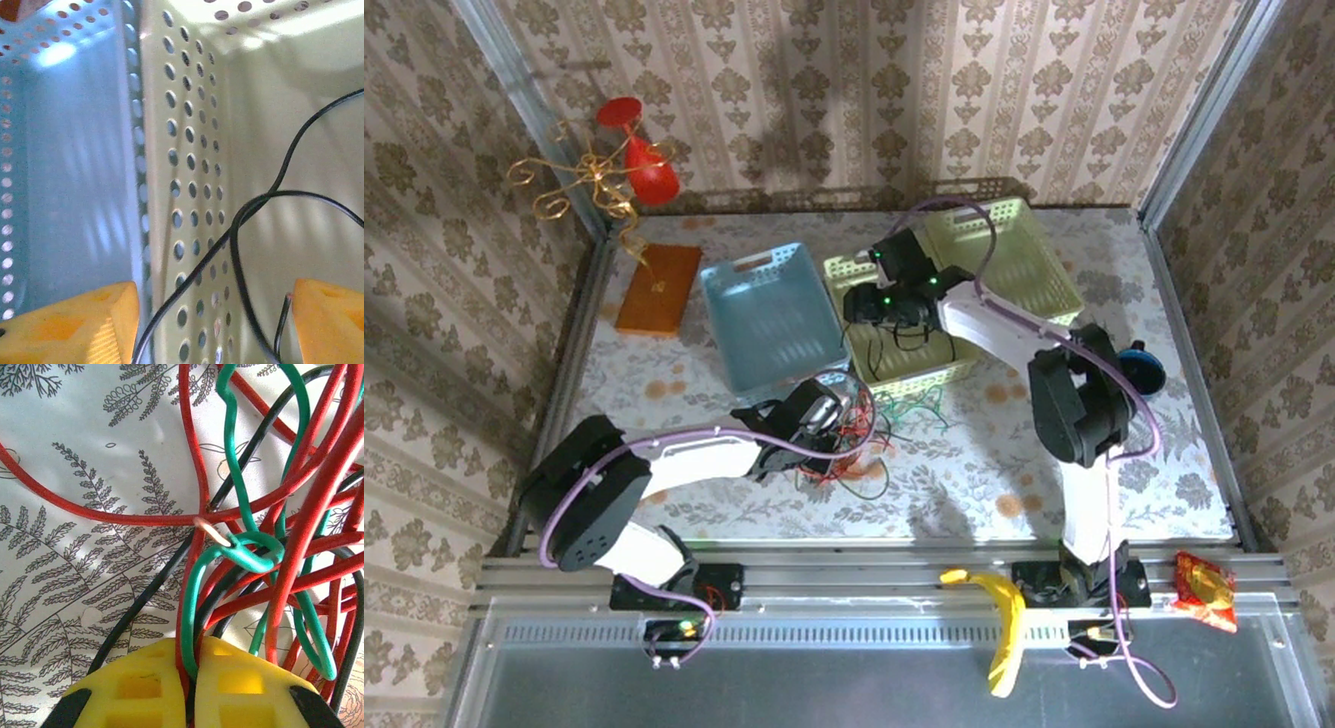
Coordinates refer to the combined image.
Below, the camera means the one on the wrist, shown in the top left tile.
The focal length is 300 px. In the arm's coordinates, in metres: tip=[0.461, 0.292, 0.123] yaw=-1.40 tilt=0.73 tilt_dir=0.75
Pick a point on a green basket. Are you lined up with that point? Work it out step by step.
Green basket: pixel (331, 114)
Going straight down, the gripper lands at: (284, 261)
Offset right in the image ≈ 0.034 m
Offset up in the image ≈ 0.086 m
Image right, in the arm's axes = (cos(yaw), sin(yaw)) = (cos(-1.40), sin(-1.40)) = (0.170, -0.985)
Image up, in the arm's axes = (-sin(yaw), cos(yaw)) = (0.985, 0.170)
Move = offset right × image right + offset up × image up = 0.034 × (0.170, -0.985) + 0.086 × (0.985, 0.170) = (0.090, -0.019) m
New position = tip + move = (0.461, 0.292) + (0.090, -0.019) = (0.551, 0.273) m
Length of the move = √(0.090² + (-0.019)²) = 0.092 m
Lined up (within 0.02 m)? 0.092 ≥ 0.02, so no
